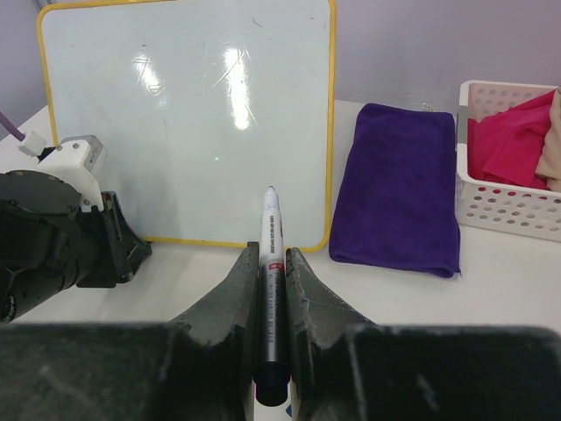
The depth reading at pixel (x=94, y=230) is fifteen inches.
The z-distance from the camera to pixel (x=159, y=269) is nineteen inches.
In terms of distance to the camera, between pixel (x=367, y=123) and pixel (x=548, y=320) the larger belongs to pixel (x=367, y=123).
